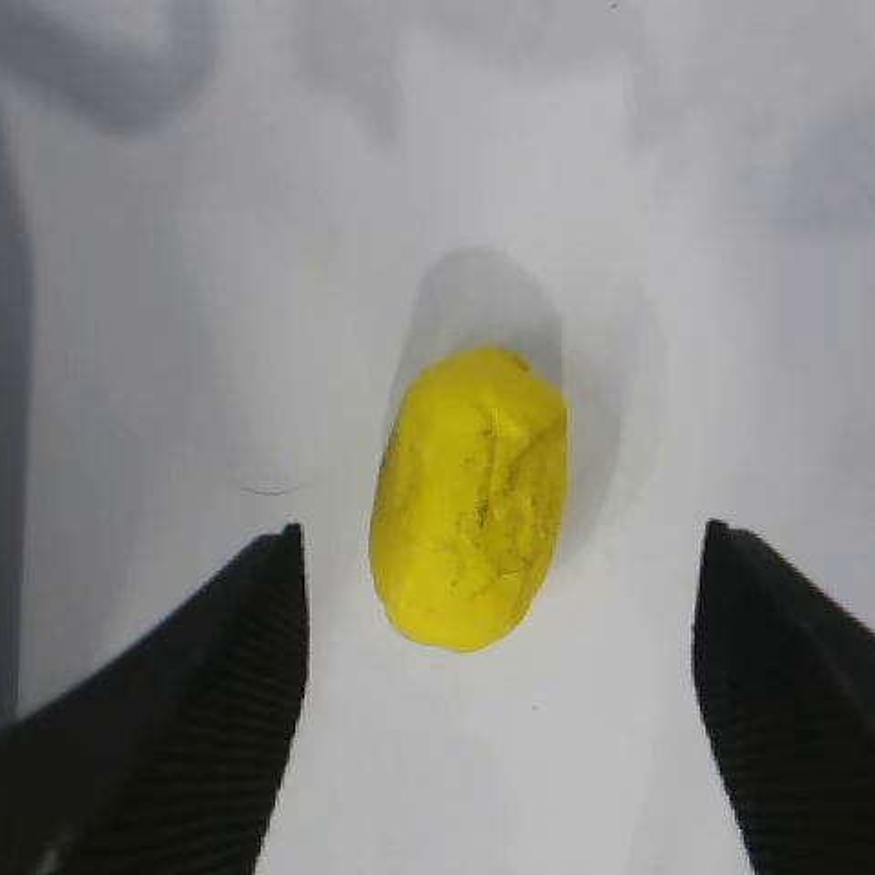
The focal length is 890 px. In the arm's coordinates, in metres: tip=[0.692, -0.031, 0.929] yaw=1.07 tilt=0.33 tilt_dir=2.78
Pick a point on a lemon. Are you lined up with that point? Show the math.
Lemon: at (471, 494)
Going straight down, the gripper lands at: (507, 492)
Error right in the image: about -0.008 m
Error up in the image: about 0.000 m
Image right, in the arm's axes = (cos(yaw), sin(yaw)) = (cos(1.07), sin(1.07)) = (0.480, 0.877)
Image up, in the arm's axes = (-sin(yaw), cos(yaw)) = (-0.877, 0.480)
Move = error right * image right + error up * image up = -0.008 * (0.480, 0.877) + 0.000 * (-0.877, 0.480) = (-0.004, -0.007) m
Target = tip + move = (0.692, -0.031) + (-0.004, -0.007) = (0.688, -0.038) m
Length of the move = sqrt((-0.004)^2 + (-0.007)^2) = 0.008 m
Lined up (within 0.02 m)? 0.008 < 0.02, so yes
